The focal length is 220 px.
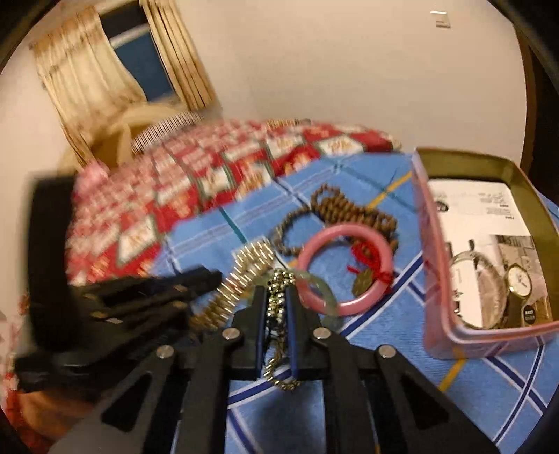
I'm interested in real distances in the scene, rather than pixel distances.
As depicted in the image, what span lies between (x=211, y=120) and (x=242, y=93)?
1.440 ft

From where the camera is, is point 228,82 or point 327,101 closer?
point 327,101

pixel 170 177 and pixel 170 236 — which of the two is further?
pixel 170 177

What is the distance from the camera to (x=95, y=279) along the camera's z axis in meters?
0.266

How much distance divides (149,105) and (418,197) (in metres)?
2.180

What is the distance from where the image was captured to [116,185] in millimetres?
858

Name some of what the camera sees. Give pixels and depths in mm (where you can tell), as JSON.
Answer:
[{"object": "printed watch leaflet", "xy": [489, 251]}, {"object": "gold link bracelet", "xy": [240, 279]}, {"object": "open pink tin", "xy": [440, 279], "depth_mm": 97}, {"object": "gold bead chain", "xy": [277, 310]}]

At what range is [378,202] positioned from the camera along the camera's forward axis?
202 mm

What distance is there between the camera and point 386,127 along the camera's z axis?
107.8 cm

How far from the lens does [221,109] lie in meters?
1.911

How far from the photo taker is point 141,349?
74 millimetres

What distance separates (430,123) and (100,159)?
2.518 metres

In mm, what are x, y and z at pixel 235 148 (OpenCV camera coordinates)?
(-92, -220, 484)

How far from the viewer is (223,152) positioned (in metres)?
0.477

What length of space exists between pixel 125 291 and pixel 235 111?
2.327 meters

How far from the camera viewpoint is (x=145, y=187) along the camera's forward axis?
0.557 meters

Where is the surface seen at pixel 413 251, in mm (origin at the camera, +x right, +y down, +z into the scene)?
(118, 11, 153)

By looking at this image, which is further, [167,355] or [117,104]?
[117,104]
